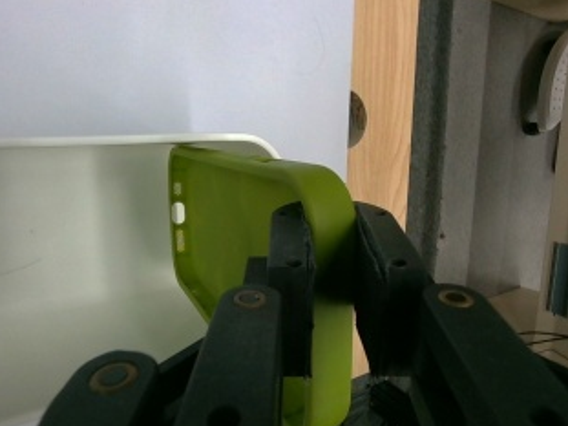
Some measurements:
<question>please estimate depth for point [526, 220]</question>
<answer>Approximately 172.3 centimeters</answer>
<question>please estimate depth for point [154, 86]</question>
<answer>Approximately 23.0 centimeters</answer>
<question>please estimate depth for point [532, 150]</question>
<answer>Approximately 166.4 centimeters</answer>
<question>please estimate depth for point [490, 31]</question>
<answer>Approximately 139.5 centimeters</answer>
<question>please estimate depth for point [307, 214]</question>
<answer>Approximately 9.0 centimeters</answer>
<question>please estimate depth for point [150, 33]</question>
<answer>Approximately 22.5 centimeters</answer>
